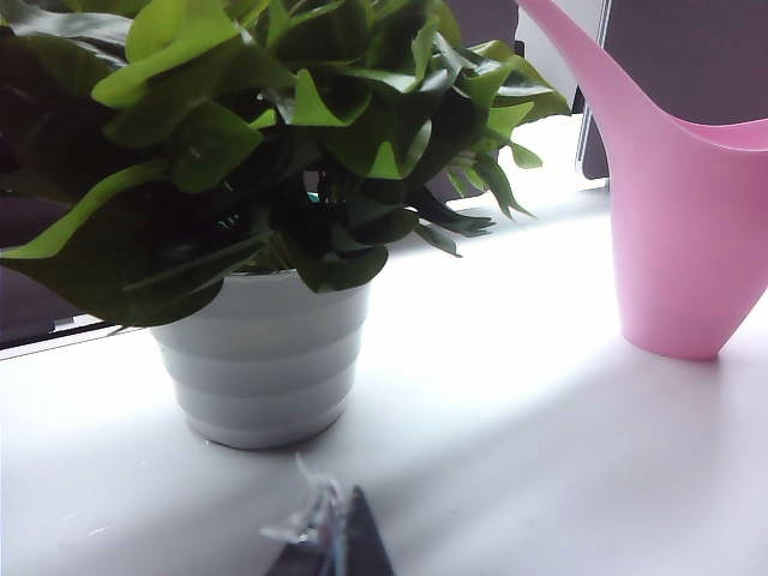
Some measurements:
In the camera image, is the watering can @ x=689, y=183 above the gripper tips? Yes.
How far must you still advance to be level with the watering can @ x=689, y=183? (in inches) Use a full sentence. Only counting the approach direction, the watering can @ x=689, y=183 is forward of the fingertip plane by 11.9in.
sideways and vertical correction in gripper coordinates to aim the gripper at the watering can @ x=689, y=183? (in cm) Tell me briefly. Go 20.9cm to the right and 3.9cm down.
